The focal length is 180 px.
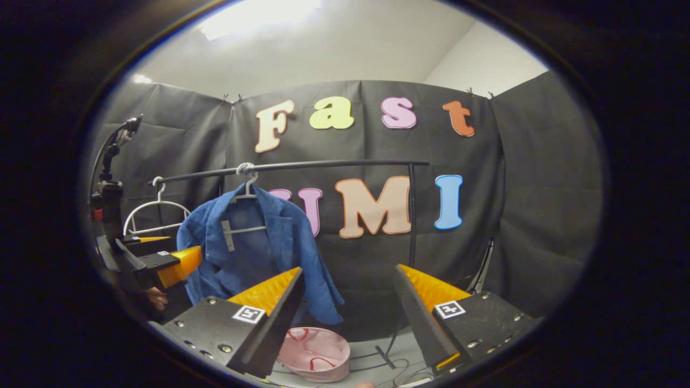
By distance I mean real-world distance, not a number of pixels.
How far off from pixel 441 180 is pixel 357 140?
0.47 meters

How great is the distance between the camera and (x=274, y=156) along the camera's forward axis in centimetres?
85.6

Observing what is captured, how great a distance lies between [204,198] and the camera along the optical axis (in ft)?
2.31

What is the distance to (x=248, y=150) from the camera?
0.88 metres

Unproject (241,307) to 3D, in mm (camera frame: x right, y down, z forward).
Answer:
(-57, 67, 61)

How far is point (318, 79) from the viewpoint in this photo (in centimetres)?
89.0

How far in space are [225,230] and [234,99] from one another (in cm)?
122.8

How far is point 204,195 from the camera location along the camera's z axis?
27.81 inches

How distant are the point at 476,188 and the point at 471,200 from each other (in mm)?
80

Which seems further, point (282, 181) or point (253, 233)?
point (282, 181)

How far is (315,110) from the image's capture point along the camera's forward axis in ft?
2.79

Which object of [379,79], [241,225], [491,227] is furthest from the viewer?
[379,79]

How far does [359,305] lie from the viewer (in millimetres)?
788

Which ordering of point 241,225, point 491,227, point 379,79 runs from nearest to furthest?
point 241,225
point 491,227
point 379,79

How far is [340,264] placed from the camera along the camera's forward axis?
80.8 centimetres

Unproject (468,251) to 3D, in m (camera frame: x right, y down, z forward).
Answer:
(0.670, 0.332, 0.738)

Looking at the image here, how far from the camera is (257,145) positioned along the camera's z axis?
87.1 centimetres

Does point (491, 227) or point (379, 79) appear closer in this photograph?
point (491, 227)

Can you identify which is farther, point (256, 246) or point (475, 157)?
point (475, 157)

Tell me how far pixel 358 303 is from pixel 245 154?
1175 mm

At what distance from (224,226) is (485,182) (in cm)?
115.4

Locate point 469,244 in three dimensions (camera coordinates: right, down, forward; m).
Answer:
(0.664, 0.283, 0.733)

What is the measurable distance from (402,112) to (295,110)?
2.019 ft
